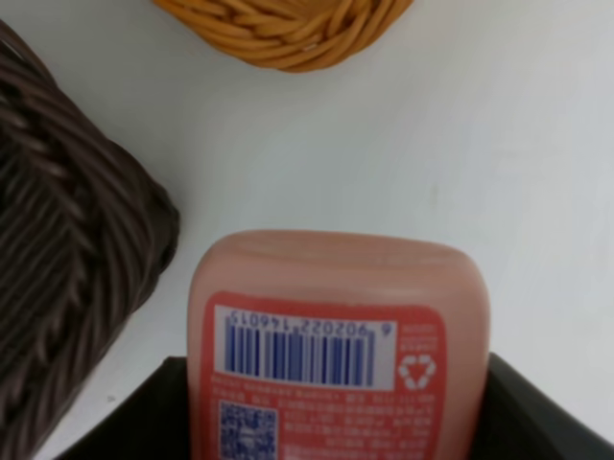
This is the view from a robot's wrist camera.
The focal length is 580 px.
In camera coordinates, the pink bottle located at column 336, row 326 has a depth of 0.092 meters.
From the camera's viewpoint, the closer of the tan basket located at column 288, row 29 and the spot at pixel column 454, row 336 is the spot at pixel column 454, row 336.
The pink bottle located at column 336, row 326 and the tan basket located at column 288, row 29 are 0.103 meters apart.
